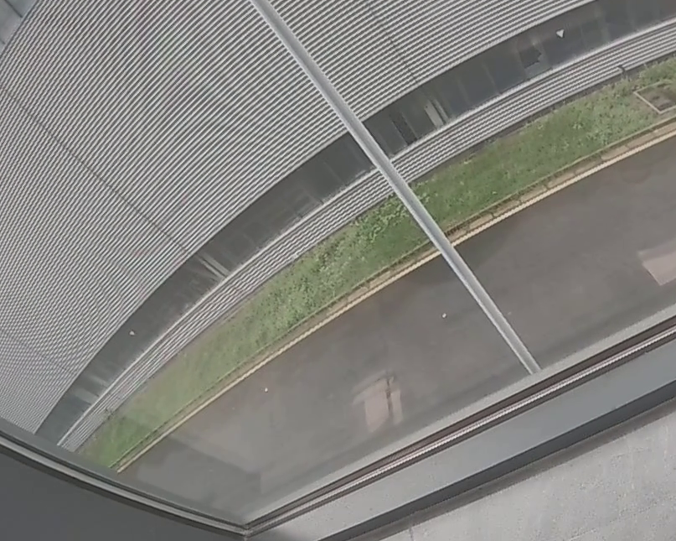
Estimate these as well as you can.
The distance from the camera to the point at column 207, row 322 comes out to 0.47m.
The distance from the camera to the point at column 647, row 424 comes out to 0.43m.
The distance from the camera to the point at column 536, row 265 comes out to 0.43m.
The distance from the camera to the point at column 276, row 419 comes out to 0.57m.
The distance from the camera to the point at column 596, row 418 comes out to 0.45m.
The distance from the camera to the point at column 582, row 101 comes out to 0.33m.
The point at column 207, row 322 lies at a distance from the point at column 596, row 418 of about 0.47m.
